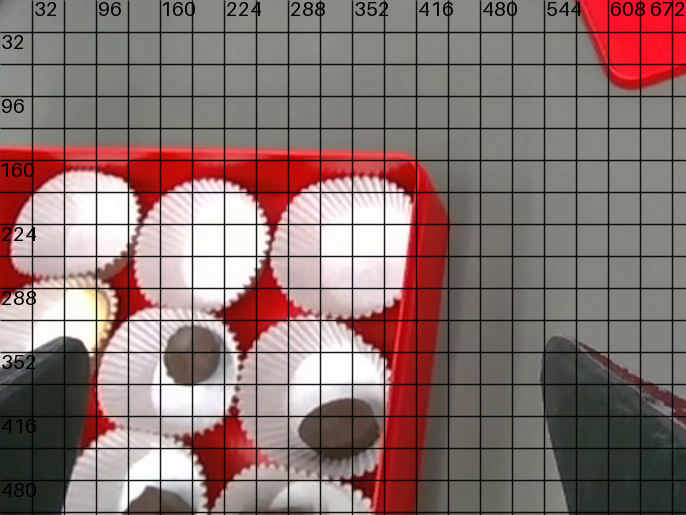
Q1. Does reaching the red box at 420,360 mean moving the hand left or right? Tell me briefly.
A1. Going by the photo, right.

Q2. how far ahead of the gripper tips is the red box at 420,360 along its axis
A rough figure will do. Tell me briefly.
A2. Approximately 10 cm.

